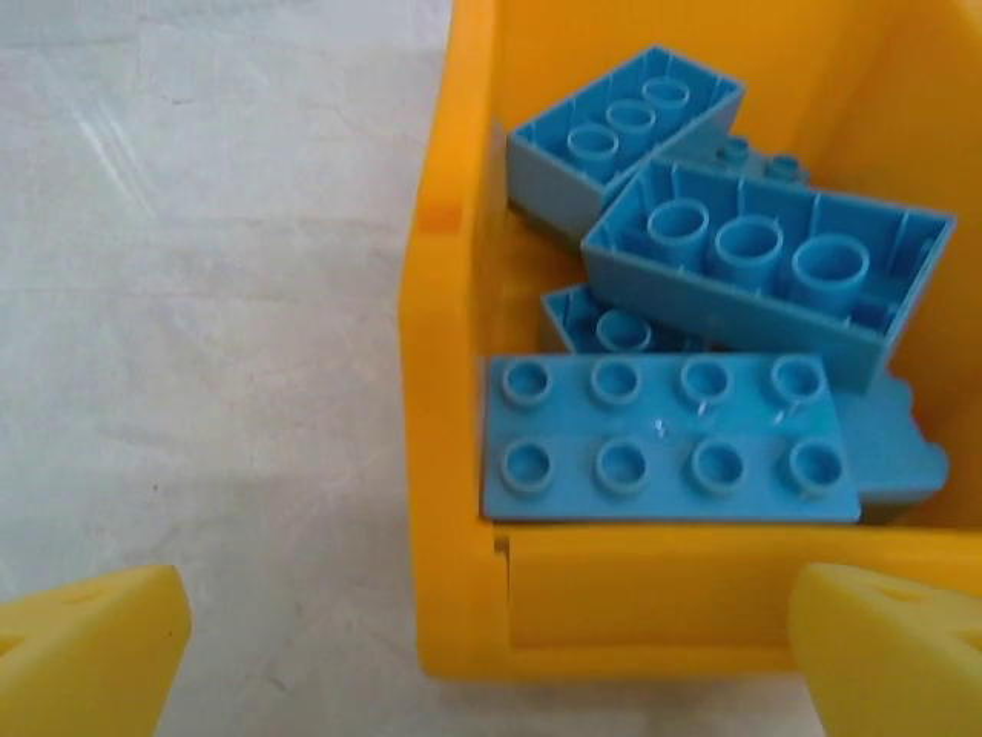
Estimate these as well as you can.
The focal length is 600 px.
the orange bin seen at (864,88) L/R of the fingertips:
right
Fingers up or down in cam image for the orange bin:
up
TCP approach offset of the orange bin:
112 millimeters
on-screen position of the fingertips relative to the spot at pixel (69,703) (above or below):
above
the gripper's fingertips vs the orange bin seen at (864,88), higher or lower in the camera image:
lower
